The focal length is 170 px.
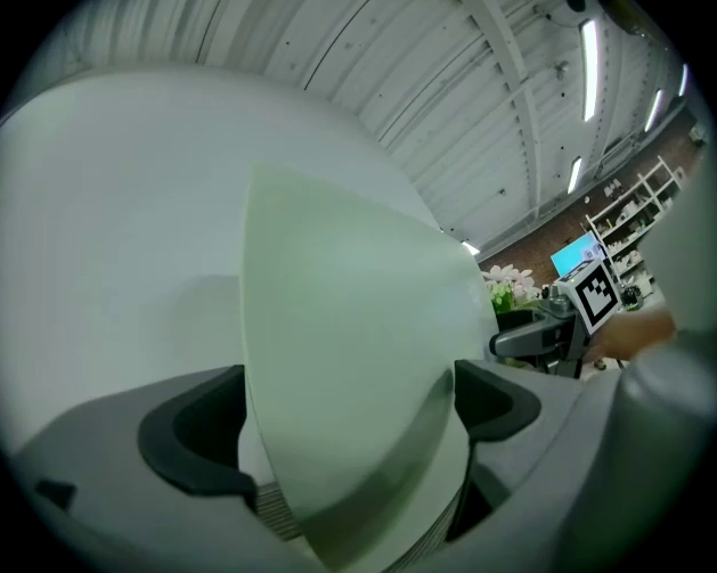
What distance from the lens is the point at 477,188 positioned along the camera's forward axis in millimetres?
2119

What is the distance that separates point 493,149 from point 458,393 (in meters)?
2.763

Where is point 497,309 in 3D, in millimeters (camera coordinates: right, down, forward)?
(261, 44, 272)

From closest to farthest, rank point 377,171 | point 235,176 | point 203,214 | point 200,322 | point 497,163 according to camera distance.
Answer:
point 200,322, point 203,214, point 235,176, point 377,171, point 497,163

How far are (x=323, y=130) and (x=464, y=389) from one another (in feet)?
2.266

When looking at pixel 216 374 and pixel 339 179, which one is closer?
pixel 216 374

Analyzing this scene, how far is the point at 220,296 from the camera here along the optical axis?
123mm

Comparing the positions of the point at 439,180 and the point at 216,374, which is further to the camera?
the point at 439,180

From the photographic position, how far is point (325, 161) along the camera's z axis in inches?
13.34

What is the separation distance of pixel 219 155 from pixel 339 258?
11.48 inches

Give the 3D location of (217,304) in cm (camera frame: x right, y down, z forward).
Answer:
(-11.7, 1.6, 11.9)

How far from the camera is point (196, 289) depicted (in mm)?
112

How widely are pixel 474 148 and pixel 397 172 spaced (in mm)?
1863

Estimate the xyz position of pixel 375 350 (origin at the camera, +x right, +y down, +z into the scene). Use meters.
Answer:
(0.008, 0.031, 0.080)

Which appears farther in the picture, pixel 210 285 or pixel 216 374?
pixel 210 285

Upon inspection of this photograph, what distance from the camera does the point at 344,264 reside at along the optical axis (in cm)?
8.7

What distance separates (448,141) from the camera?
1365mm

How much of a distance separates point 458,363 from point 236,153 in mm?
383

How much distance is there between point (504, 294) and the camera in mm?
267

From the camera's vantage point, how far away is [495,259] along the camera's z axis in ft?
13.495

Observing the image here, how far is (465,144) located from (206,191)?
7.763 ft

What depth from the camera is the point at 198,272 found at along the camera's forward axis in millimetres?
118

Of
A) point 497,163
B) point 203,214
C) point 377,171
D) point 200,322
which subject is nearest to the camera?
point 200,322
